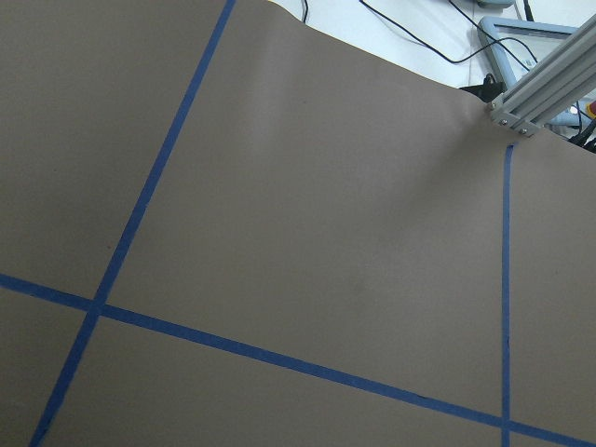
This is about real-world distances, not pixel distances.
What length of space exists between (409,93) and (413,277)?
24.5cm

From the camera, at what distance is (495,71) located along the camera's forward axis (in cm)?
76.5

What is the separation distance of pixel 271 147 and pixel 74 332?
0.834 feet

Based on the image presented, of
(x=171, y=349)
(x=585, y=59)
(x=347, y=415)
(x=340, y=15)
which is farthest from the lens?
(x=340, y=15)

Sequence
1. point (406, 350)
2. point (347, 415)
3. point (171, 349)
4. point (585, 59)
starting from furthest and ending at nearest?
point (585, 59)
point (406, 350)
point (347, 415)
point (171, 349)

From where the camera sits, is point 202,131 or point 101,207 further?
point 202,131

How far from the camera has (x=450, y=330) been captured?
1.470ft

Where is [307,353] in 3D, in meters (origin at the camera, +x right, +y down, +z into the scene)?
(0.008, 0.116, 0.394)

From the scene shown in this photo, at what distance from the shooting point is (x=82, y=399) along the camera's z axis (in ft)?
1.076

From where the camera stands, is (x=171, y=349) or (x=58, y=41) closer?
(x=171, y=349)

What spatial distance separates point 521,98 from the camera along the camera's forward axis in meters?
0.534

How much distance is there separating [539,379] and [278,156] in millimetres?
365

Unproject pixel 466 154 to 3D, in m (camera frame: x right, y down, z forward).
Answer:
(0.211, -0.091, 0.546)

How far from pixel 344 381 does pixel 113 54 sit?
0.397 meters

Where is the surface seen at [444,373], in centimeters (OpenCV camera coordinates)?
(14.4, 14.6, 42.8)

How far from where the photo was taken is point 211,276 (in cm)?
39.3

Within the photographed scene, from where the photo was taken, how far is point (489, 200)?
0.529 metres

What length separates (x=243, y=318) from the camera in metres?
0.387

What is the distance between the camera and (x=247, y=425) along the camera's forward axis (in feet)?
1.169

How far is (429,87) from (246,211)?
1.032 feet

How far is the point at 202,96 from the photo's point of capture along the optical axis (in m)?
0.459

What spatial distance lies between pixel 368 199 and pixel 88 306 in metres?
0.292
